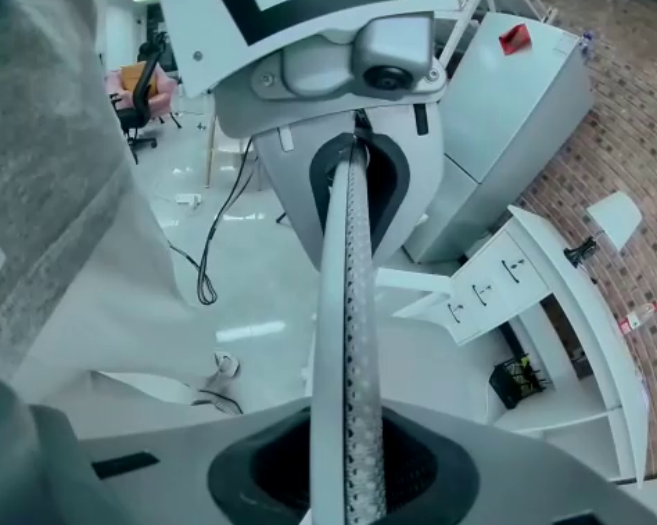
Farther one, the surface at <491, 391> or the surface at <209, 158>? Answer: surface at <209, 158>
i need the depth for the surface at <376, 376>
Use m. Leave out the unit. Answer: 0.065
From the camera's point of view, is the surface at <405, 218> or the surface at <466, 186> farther away? Answer: surface at <466, 186>
What depth would a depth sensor at the camera report for the surface at <248, 391> (m)? Leave out the unit. Answer: 0.708
How far does the surface at <430, 143> lie from the point of view of this shot (m)? Leave out the unit. Answer: 0.093
